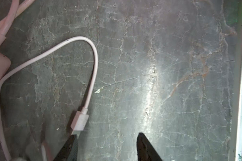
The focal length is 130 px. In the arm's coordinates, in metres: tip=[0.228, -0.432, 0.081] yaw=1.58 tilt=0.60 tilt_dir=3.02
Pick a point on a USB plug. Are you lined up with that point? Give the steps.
USB plug: pixel (79, 120)
Where the gripper would land if lowered vertically: (102, 116)
Offset right in the image ≈ -0.026 m
Offset up in the image ≈ -0.004 m
Image right, in the arm's axes = (cos(yaw), sin(yaw)) = (cos(1.58), sin(1.58)) = (-0.009, 1.000)
Image up, in the arm's axes = (-sin(yaw), cos(yaw)) = (-1.000, -0.009)
Move = offset right × image right + offset up × image up = -0.026 × (-0.009, 1.000) + (-0.004) × (-1.000, -0.009) = (0.004, -0.026) m
Target = tip + move = (0.228, -0.432) + (0.004, -0.026) = (0.232, -0.458) m
Length of the move = √(0.004² + (-0.026)²) = 0.026 m
Lined up (within 0.02 m)? 0.026 ≥ 0.02, so no
